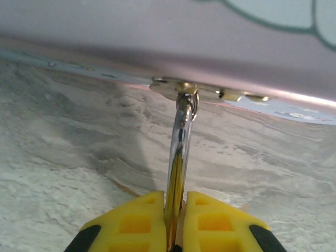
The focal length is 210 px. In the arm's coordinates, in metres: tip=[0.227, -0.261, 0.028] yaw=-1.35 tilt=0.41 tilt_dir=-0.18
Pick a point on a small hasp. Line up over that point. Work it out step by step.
Small hasp: pixel (183, 88)
Spot straight below the gripper: (169, 191)
Error right in the image ≈ 0.000 m
Error up in the image ≈ 0.049 m
Image right, in the arm's axes = (cos(yaw), sin(yaw)) = (cos(-1.35), sin(-1.35)) = (0.219, -0.976)
Image up, in the arm's axes = (-sin(yaw), cos(yaw)) = (0.976, 0.219)
Move = error right × image right + error up × image up = 0.000 × (0.219, -0.976) + 0.049 × (0.976, 0.219) = (0.048, 0.011) m
Goal = tip + move = (0.227, -0.261) + (0.048, 0.011) = (0.275, -0.250) m
Length of the move = √(0.048² + 0.011²) = 0.049 m
Lined up to begin with (within 0.02 m)? 0.049 ≥ 0.02, so no
